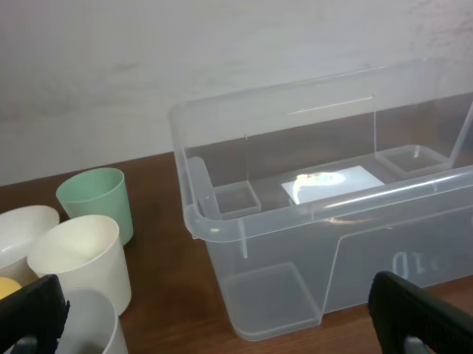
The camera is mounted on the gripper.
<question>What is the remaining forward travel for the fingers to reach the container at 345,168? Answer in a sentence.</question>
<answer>The container at 345,168 is 36.0 centimeters ahead.</answer>
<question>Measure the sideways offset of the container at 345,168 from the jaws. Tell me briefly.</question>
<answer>18.3 centimeters to the right, approximately.</answer>
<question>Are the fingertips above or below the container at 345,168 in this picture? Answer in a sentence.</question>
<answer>In the picture, the fingertips are below the container at 345,168.</answer>
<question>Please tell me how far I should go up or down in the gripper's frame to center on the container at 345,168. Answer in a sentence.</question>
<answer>Go 12.3 centimeters down.</answer>
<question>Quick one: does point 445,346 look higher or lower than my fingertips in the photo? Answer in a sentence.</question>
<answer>In the photo, point 445,346 appears lower than the fingertips.</answer>
